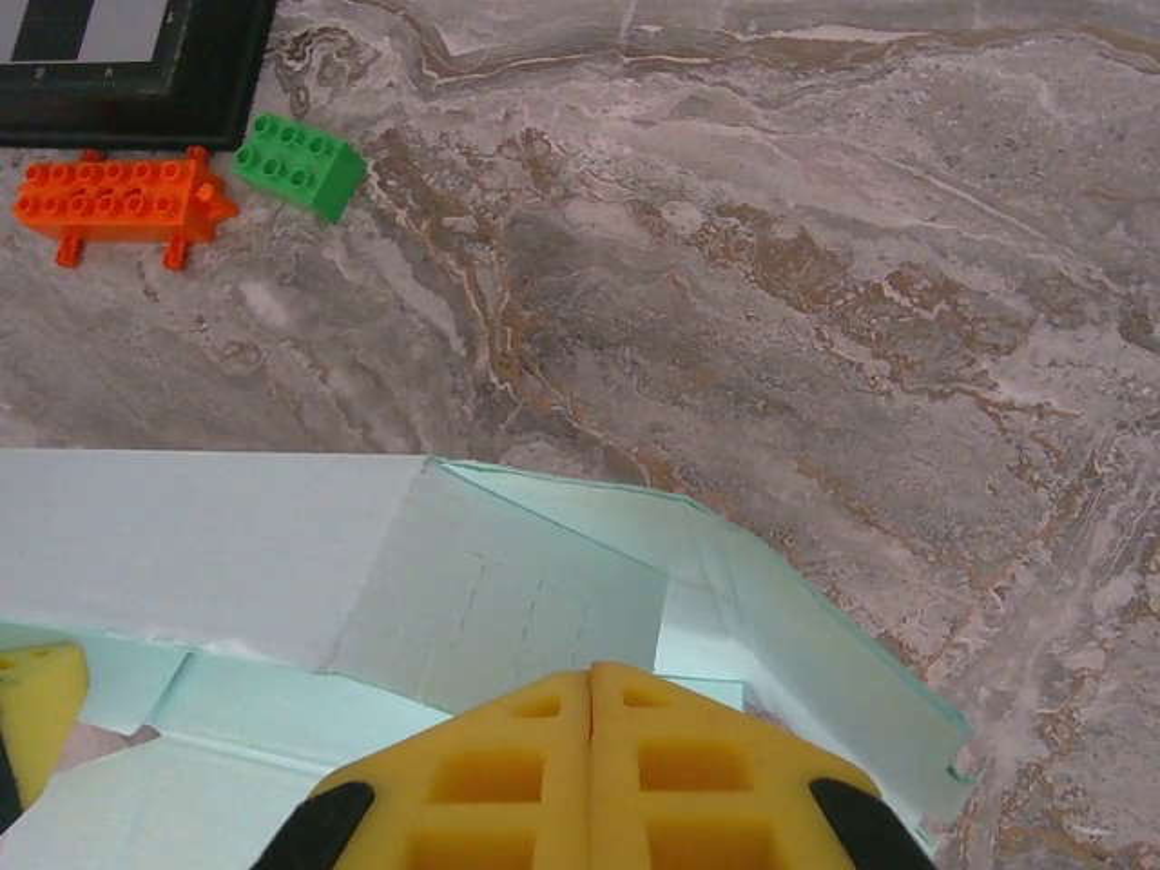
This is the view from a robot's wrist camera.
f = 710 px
Determine whether the green brick is wider than 7 cm. Return JSON.
Answer:
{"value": false}
how long the green brick in real life
(in centimetres) Return JSON.
Answer:
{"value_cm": 5.2}
How far from the camera would you say the green brick is? (in centimetres) Return JSON.
Answer:
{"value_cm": 30.4}
